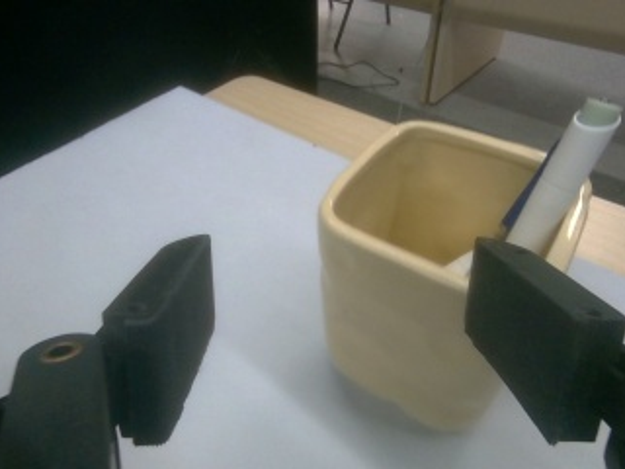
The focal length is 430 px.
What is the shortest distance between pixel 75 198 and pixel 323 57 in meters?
1.943

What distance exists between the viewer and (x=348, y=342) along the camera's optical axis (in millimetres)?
193

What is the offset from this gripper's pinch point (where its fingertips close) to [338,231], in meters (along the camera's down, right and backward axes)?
(-0.008, 0.003, -0.036)

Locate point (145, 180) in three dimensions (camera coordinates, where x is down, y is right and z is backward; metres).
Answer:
(-0.046, -0.142, -0.356)

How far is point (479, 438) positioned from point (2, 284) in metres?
0.308

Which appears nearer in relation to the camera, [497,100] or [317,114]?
[317,114]

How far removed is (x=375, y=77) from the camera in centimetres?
191.2

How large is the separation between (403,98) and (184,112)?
1.502 m

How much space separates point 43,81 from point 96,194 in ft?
1.154

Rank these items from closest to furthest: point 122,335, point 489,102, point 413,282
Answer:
point 122,335
point 413,282
point 489,102

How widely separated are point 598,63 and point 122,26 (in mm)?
2112

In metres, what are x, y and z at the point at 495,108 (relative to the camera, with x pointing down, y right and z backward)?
(-0.510, 0.737, -1.728)

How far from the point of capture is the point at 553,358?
0.070 m

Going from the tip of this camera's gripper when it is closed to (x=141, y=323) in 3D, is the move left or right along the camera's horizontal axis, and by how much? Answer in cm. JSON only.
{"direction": "left", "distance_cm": 3.2}

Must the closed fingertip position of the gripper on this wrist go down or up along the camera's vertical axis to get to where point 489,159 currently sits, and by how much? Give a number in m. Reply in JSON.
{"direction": "up", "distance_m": 0.039}

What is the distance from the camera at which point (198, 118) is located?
0.424 meters

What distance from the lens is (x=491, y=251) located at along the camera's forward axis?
90 mm

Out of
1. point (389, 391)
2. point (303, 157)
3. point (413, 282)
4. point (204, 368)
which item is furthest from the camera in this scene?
point (303, 157)

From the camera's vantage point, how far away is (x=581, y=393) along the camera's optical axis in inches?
2.67

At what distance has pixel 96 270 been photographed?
0.942 feet

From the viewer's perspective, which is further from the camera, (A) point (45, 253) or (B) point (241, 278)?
(A) point (45, 253)

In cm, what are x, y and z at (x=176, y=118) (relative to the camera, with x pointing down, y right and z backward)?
(-11.8, -13.7, -42.5)

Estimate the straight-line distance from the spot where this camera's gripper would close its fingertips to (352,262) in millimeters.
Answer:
40

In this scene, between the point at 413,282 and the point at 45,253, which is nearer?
the point at 413,282

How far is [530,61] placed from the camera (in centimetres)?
200.3

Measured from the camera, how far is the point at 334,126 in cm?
43.7

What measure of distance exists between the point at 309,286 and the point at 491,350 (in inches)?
7.25
